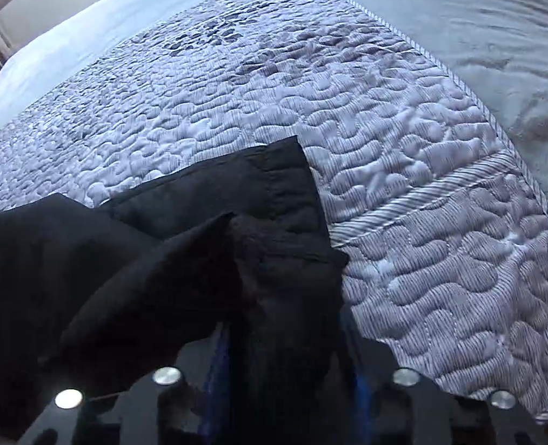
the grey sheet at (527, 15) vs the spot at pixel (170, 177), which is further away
Comparing the spot at pixel (170, 177) and the grey sheet at (527, 15), the more distant object is the grey sheet at (527, 15).

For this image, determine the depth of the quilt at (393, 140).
The camera sees the quilt at (393, 140) at a depth of 22.6 centimeters.

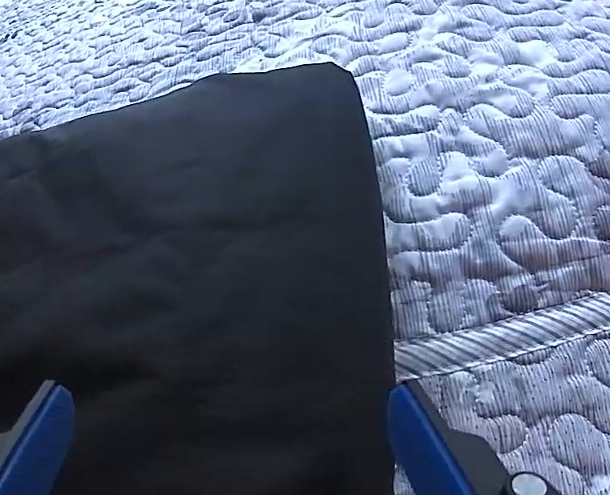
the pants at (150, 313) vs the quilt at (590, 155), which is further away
Comparing the quilt at (590, 155) and the pants at (150, 313), the more distant object is the quilt.

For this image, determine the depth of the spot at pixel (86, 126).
The camera sees the spot at pixel (86, 126) at a depth of 22.3 centimeters.

